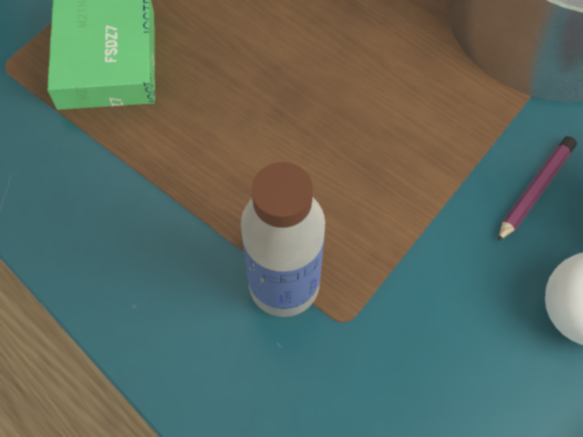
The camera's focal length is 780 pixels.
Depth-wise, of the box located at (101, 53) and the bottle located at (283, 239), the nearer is the bottle.
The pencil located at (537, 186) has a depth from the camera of 52.3 cm.
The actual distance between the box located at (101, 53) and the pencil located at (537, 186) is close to 31.1 cm.
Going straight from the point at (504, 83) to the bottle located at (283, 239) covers 25.4 cm.
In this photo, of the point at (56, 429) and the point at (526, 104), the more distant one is the point at (56, 429).
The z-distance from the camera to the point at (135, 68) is 54.0 cm.
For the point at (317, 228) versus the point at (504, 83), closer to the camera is the point at (317, 228).
